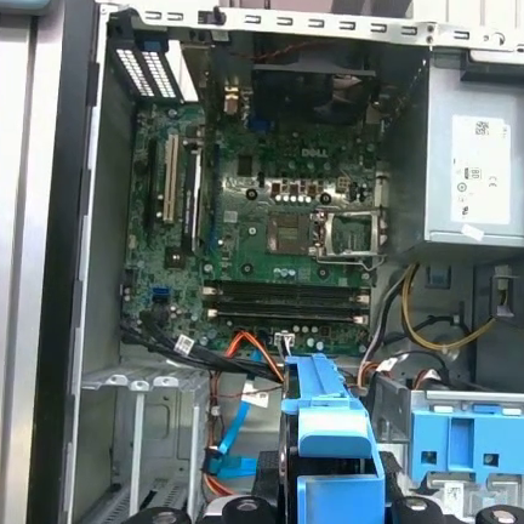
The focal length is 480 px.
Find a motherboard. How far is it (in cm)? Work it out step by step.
Position in the image: (252, 223)
Edge pixels: (128, 219), (373, 243)
Size in pixels = sqrt((373 - 128)^2 + (243 - 219)^2) = 246 px
Actual size ≈ 24.3 cm
Distance from the camera = focal length * actual size / size in pixels = 480 * 24.3 / 246 = 47.4 cm
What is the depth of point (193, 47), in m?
0.373
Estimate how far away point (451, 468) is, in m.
0.321
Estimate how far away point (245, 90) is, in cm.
45.1
